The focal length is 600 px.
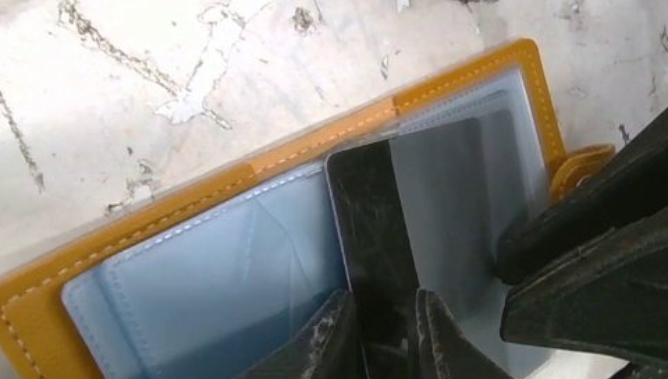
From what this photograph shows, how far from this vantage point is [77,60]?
12.4 cm

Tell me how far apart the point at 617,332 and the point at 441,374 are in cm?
8.2

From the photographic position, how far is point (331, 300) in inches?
5.30

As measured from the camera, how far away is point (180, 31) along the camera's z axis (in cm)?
13.3

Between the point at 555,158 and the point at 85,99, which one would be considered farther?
the point at 555,158

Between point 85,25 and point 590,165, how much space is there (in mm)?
153

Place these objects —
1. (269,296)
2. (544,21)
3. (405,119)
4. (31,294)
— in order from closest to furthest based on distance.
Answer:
(31,294) → (269,296) → (405,119) → (544,21)

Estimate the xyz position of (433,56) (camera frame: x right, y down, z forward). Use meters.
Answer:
(0.028, -0.037, 0.168)

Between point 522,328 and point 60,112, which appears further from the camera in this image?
point 522,328

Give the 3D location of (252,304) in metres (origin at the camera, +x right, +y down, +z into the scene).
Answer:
(-0.018, 0.026, 0.138)

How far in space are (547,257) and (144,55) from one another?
0.117 metres

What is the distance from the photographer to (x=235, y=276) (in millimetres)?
136

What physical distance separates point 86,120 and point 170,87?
0.018 meters

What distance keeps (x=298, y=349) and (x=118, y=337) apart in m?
0.042

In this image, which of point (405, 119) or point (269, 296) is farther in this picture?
point (405, 119)

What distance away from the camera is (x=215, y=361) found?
0.438 feet

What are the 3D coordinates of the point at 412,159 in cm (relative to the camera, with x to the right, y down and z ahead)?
(2.1, -0.8, 15.9)

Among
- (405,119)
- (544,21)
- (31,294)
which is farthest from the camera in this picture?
(544,21)

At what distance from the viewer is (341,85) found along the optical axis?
154mm

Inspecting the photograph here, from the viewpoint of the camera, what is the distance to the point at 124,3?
128 millimetres

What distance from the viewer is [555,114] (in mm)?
196

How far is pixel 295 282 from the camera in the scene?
0.471 feet

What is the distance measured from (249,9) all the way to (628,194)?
107 millimetres
